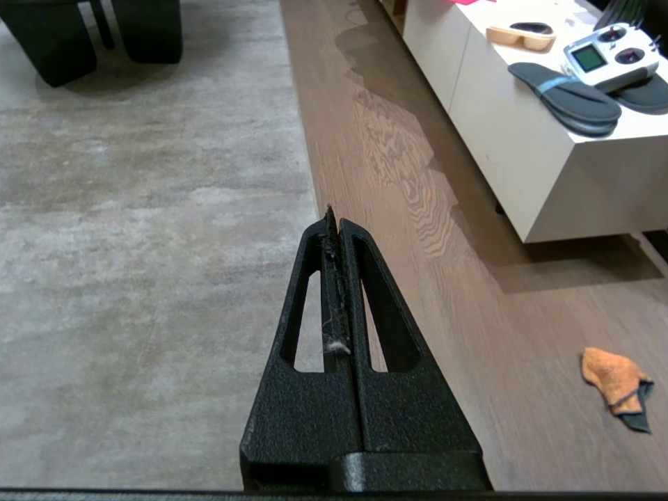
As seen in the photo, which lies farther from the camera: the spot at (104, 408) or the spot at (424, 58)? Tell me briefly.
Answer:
The spot at (424, 58) is further.
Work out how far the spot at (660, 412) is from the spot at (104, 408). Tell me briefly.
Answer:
~3.8 ft
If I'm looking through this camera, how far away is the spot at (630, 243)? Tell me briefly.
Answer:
Approximately 4.3 ft.
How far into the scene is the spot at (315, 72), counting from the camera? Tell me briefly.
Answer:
Around 6.3 ft.
